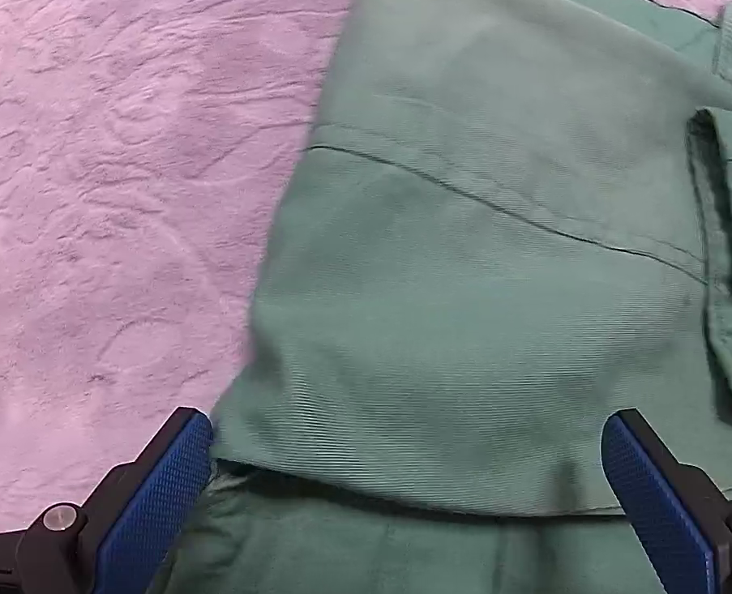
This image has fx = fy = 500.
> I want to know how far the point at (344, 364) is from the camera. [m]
0.122 m
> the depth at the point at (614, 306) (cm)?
14.2 cm
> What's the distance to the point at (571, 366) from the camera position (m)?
0.134 m
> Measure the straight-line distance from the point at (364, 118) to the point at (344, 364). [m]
0.075 m
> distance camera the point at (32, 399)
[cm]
13.6 cm
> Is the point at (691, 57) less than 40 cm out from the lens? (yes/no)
Yes
